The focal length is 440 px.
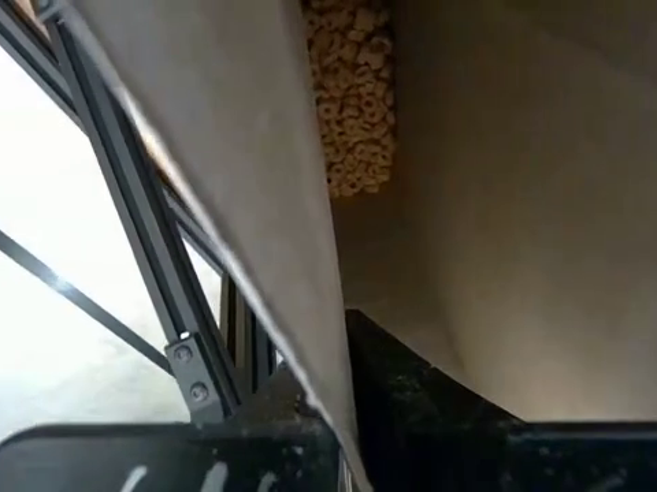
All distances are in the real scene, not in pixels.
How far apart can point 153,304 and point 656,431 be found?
0.222m

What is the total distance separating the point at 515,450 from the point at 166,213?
0.225 meters

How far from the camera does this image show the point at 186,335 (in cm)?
22.0

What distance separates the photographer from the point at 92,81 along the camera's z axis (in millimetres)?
228

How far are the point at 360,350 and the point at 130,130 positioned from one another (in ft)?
0.673

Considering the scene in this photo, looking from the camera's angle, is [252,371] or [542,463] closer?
[542,463]

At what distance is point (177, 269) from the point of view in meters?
0.223

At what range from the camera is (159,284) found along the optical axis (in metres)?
0.225

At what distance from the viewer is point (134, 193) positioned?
0.741ft

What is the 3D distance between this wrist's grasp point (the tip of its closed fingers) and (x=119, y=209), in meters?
0.168

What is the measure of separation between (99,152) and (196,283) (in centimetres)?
8.7

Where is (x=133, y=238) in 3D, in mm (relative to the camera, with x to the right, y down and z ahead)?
(-102, -4, 226)

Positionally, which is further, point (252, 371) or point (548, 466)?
point (252, 371)

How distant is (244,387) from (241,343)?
0.114ft

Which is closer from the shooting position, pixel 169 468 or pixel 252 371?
pixel 169 468

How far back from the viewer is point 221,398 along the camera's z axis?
0.215 m

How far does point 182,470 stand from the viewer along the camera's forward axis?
0.035 metres

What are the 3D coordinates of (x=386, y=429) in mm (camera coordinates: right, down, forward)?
(9, 28, 68)

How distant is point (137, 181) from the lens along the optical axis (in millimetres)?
226

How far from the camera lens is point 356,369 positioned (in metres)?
0.083

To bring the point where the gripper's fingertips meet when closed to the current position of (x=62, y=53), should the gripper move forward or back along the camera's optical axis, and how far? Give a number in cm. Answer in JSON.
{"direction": "forward", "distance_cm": 12.1}

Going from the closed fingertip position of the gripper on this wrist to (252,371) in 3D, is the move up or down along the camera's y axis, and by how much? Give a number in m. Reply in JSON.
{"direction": "down", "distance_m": 0.049}

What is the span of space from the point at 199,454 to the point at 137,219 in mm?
213

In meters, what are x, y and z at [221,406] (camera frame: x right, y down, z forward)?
(-0.053, 0.079, 0.214)

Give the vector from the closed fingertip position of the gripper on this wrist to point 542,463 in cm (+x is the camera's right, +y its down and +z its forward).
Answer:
(1.4, -0.3, -7.3)
